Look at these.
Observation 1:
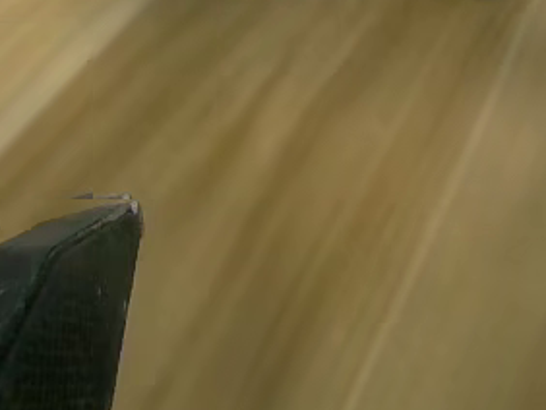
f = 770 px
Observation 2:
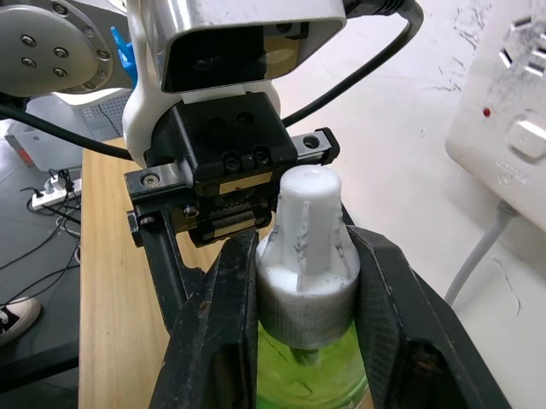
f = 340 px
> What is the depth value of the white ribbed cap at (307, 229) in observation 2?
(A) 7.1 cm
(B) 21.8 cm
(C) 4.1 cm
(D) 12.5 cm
(A) 7.1 cm
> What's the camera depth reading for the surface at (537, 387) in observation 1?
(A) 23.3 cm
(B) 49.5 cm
(A) 23.3 cm
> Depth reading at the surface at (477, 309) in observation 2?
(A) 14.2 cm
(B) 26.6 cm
(B) 26.6 cm
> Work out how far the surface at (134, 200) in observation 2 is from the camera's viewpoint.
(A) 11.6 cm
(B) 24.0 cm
(A) 11.6 cm
